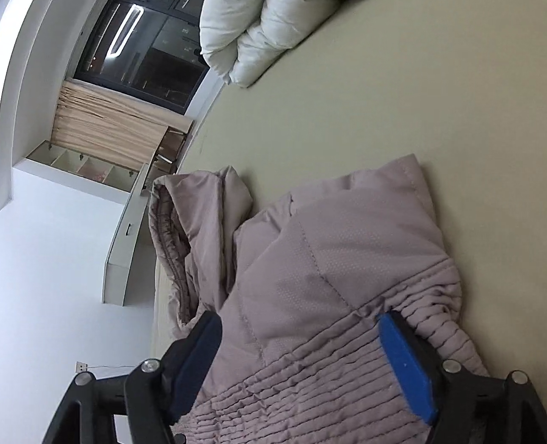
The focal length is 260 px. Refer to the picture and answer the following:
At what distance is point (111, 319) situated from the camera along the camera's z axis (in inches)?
63.15

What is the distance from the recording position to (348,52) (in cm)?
27.6

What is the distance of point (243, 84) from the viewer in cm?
66.5

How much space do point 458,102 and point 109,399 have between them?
0.231m

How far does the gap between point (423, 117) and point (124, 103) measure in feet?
9.571

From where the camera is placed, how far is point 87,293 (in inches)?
63.66

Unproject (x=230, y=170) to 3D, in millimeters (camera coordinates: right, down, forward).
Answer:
(-60, -70, 352)

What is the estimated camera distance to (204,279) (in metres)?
0.274

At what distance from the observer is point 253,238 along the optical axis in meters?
0.219

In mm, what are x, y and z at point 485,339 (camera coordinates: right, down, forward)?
(92, 50, 78)

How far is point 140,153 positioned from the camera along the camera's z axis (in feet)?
8.540

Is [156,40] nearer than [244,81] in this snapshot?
No

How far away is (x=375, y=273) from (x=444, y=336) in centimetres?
4.2

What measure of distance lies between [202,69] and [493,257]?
3041mm

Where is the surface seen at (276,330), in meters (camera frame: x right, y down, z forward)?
(0.001, 0.062, 0.142)

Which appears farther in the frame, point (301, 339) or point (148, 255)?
point (148, 255)

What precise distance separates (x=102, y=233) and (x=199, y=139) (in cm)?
159.7

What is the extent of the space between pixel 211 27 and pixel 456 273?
2.253 ft

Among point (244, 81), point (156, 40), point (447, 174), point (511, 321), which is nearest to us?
point (511, 321)

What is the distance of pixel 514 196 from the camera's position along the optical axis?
8.4cm

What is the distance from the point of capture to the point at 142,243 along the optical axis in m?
2.303

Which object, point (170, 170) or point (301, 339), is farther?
point (170, 170)

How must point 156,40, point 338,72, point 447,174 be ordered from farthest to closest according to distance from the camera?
point 156,40 → point 338,72 → point 447,174
